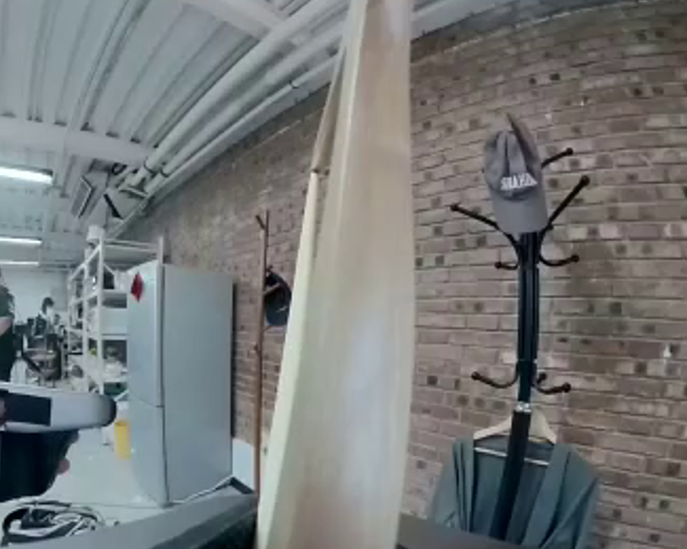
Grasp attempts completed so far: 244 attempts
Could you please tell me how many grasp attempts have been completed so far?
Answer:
So far, 244 grasp attempts have been completed.
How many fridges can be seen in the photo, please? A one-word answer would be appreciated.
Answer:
One
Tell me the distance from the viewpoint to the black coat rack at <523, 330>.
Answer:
Its depth is about 811 millimetres.
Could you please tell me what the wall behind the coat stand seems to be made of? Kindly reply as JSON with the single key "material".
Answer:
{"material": "brick"}
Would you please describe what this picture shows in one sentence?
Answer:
The picture shows an indoor workspace with a black stand holding a cap and a grey-green garment, a tall pale upright object in the foreground, and a silvery fridge near white shelves.
